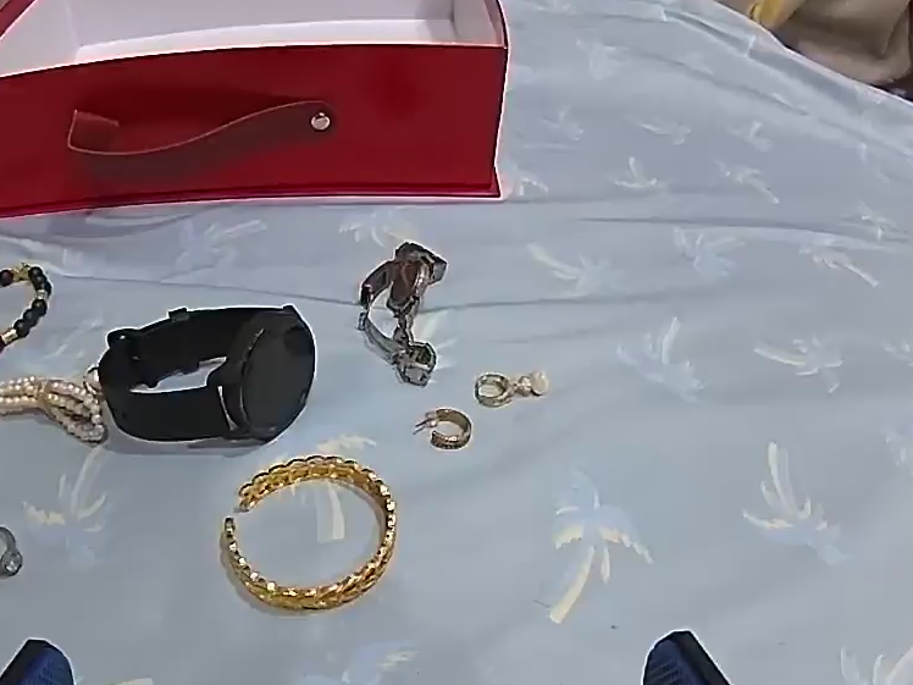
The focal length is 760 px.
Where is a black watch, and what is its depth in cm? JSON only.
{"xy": [265, 348], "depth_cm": 26.3}
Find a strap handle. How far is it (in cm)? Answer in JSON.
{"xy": [285, 122], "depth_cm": 36.5}
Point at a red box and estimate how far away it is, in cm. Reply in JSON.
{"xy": [305, 56], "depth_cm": 33.9}
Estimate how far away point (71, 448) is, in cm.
27.8
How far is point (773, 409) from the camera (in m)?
0.29
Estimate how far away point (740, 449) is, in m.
0.28
